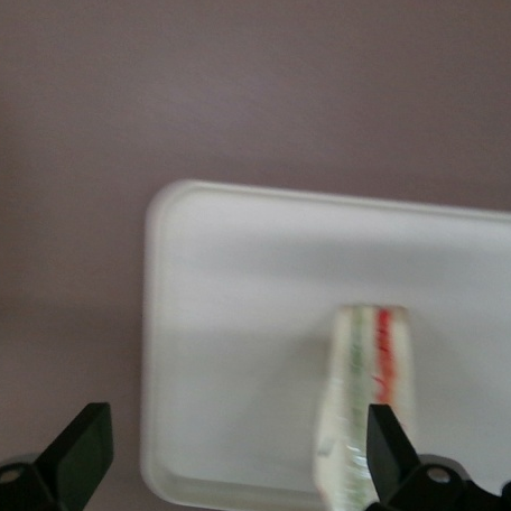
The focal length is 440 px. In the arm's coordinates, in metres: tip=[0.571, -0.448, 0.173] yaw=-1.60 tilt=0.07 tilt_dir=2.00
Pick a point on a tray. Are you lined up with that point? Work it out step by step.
Tray: pixel (228, 332)
Going straight down, the gripper lands at: (272, 297)
Offset right in the image ≈ -0.034 m
Offset up in the image ≈ -0.028 m
Image right, in the arm's axes = (cos(yaw), sin(yaw)) = (cos(-1.60), sin(-1.60)) = (-0.029, -1.000)
Image up, in the arm's axes = (-sin(yaw), cos(yaw)) = (1.000, -0.029)
Move = offset right × image right + offset up × image up = -0.034 × (-0.029, -1.000) + (-0.028) × (1.000, -0.029) = (-0.027, 0.035) m
Goal = tip + move = (0.571, -0.448) + (-0.027, 0.035) = (0.544, -0.413) m
Distance to move = √((-0.027)² + 0.035²) = 0.044 m
Lined up (within 0.02 m)? 0.044 ≥ 0.02, so no
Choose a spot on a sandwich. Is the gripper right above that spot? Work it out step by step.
Sandwich: pixel (355, 377)
Going straight down, the gripper lands at: (272, 297)
Offset right in the image ≈ 0.058 m
Offset up in the image ≈ -0.046 m
Image right, in the arm's axes = (cos(yaw), sin(yaw)) = (cos(-1.60), sin(-1.60)) = (-0.029, -1.000)
Image up, in the arm's axes = (-sin(yaw), cos(yaw)) = (1.000, -0.029)
Move = offset right × image right + offset up × image up = 0.058 × (-0.029, -1.000) + (-0.046) × (1.000, -0.029) = (-0.048, -0.057) m
Goal = tip + move = (0.571, -0.448) + (-0.048, -0.057) = (0.523, -0.505) m
Distance to move = √((-0.048)² + (-0.057)²) = 0.075 m
Lined up (within 0.02 m)? 0.075 ≥ 0.02, so no
